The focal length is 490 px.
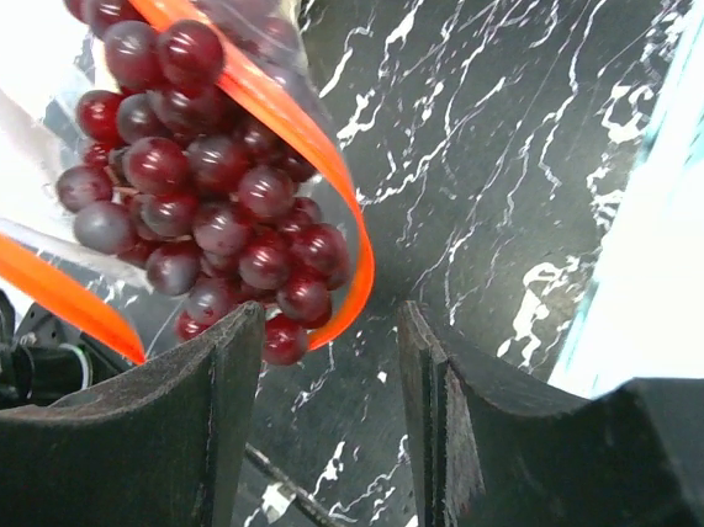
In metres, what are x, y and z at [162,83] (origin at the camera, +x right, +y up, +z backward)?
(-0.062, 0.059, -0.158)

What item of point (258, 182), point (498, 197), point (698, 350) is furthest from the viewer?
point (498, 197)

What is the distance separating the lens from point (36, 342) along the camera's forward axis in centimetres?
46.2

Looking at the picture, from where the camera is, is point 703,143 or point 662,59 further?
point 662,59

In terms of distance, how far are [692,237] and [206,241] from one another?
27.0cm

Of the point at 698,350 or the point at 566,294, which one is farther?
the point at 566,294

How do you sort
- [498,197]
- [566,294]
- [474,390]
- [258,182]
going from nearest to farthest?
[474,390] → [258,182] → [566,294] → [498,197]

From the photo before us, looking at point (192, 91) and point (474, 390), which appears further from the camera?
point (192, 91)

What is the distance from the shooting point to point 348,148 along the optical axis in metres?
0.386

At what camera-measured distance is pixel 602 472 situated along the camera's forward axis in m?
0.041

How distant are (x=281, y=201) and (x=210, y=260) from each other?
0.119 ft

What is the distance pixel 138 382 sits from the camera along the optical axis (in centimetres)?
8.3

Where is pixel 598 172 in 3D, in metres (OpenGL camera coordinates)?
(0.160, 0.059, -0.309)

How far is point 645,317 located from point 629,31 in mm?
195

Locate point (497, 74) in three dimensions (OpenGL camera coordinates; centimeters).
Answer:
(10.7, 13.9, -35.1)

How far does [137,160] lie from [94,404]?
112 mm

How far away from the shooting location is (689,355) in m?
0.264

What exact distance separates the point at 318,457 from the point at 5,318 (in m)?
0.251

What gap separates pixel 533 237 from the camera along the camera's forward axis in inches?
12.45

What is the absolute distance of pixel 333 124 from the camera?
395mm

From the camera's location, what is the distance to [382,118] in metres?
0.380

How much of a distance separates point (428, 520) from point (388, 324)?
24.0 centimetres

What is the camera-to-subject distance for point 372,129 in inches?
15.00
